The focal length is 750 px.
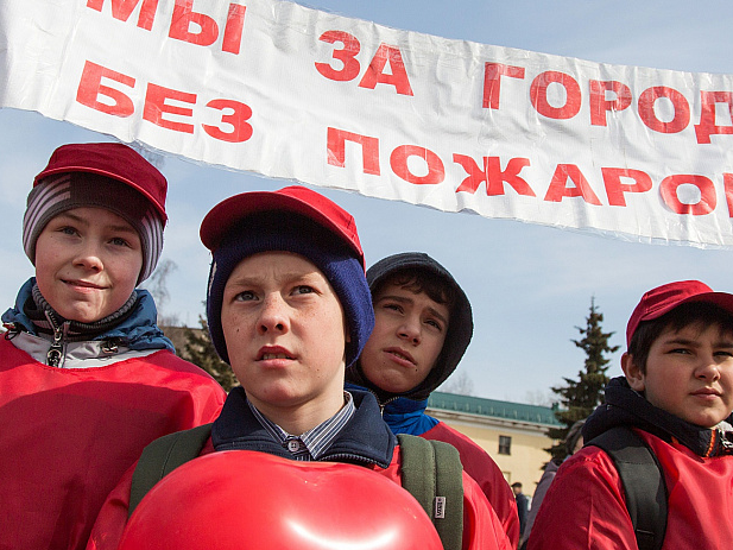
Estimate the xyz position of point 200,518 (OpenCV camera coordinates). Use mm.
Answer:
(-263, 386, 1171)

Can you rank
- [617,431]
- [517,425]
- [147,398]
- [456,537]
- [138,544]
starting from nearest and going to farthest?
[138,544], [456,537], [147,398], [617,431], [517,425]

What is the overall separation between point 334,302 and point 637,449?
4.77 ft

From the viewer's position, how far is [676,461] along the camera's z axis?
9.27 ft

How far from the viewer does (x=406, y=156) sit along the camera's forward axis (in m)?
2.87

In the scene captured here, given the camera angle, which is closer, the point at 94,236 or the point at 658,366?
the point at 94,236

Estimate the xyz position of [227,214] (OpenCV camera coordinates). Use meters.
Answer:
(-0.40, -0.17, 2.16)

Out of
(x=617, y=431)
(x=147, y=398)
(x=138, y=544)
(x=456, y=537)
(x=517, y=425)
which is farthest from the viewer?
(x=517, y=425)

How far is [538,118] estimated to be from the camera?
313 centimetres

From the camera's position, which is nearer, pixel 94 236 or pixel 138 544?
pixel 138 544

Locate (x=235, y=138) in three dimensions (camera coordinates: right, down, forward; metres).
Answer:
(-0.44, -0.46, 2.55)

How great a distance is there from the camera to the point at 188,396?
7.96 ft

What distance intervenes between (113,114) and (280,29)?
2.57ft

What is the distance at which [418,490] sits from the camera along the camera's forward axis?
6.21ft

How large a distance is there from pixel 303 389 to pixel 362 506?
75cm

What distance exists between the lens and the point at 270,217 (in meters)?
2.13

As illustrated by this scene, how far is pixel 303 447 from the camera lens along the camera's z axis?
2004 mm

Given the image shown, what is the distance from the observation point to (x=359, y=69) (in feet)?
9.52

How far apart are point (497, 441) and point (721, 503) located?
4281 cm

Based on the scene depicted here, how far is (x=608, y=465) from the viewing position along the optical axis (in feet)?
9.21

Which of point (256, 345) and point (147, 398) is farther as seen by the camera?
point (147, 398)

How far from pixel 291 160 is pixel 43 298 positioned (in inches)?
37.4

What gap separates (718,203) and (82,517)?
2660 millimetres
